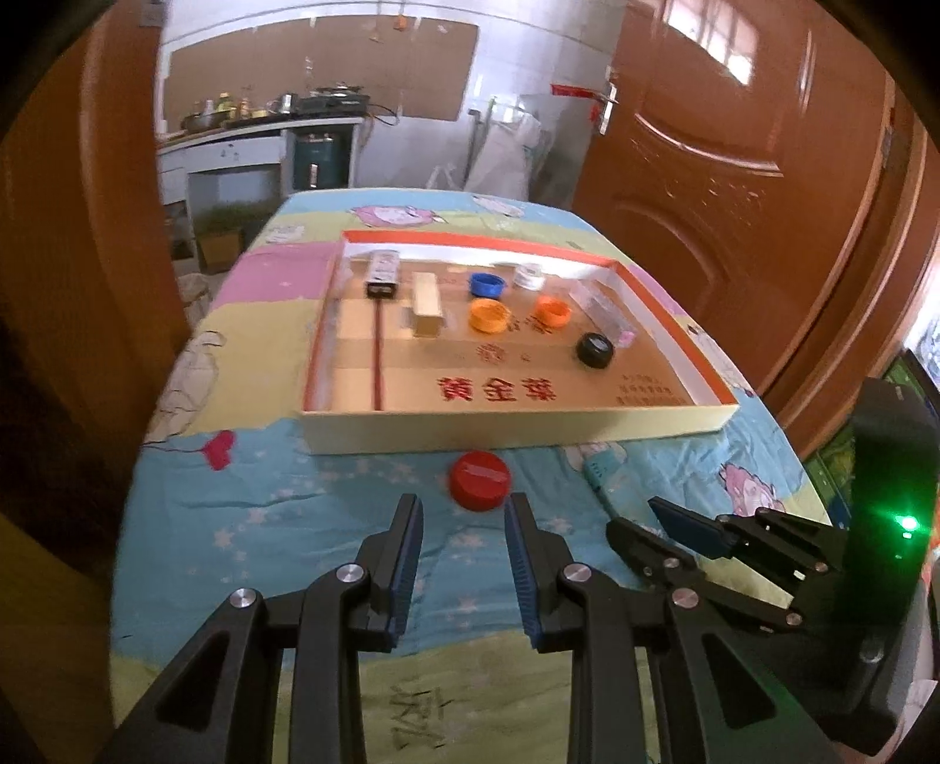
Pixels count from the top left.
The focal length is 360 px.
- For the black cap seen at (595, 351) to reach the red cap seen at (481, 478), which vertical direction in the image does it need to move? Answer in JSON.
- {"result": "down"}
- Is the 5 centimetres finger gap wide enough to fit the red cap seen at (481, 478)? Answer in JSON.
- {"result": true}
- Taking the black cap seen at (595, 351) as the reference, is the red cap seen at (481, 478) farther or closer from the camera's point of view? Answer in JSON.
- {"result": "closer"}
